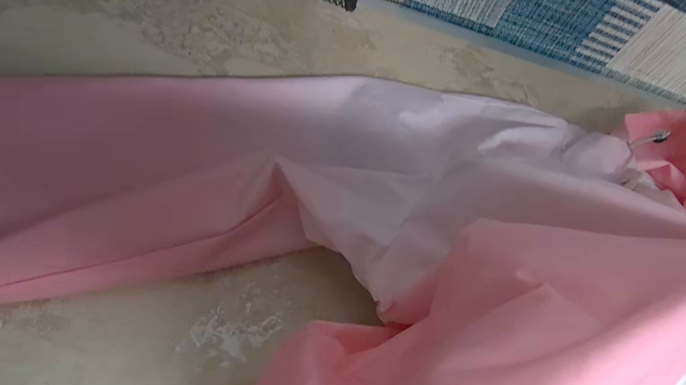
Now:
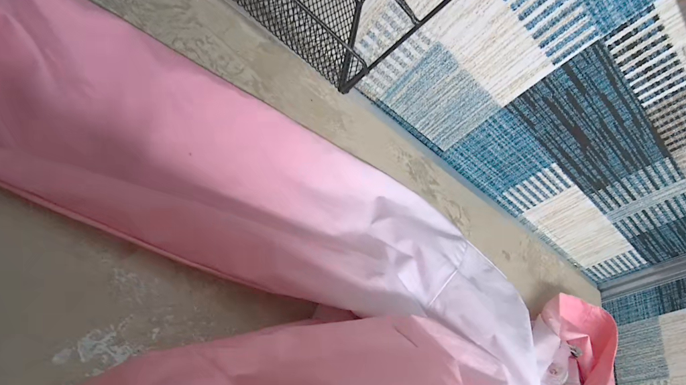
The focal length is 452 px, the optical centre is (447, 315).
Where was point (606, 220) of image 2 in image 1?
out of view
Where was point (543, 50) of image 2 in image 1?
out of view
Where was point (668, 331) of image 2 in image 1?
out of view
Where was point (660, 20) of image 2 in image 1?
out of view
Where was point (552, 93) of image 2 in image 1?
out of view
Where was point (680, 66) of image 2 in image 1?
out of view
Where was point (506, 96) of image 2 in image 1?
out of view
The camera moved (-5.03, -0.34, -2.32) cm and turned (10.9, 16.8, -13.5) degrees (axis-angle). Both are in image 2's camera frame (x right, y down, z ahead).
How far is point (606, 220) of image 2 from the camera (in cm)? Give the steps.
Match in image 1: out of view, so can't triangulate
Depth by eye ~ 85.3 cm
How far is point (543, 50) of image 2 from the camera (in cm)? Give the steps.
Match in image 1: out of view, so can't triangulate
Depth by eye ~ 55.2 cm
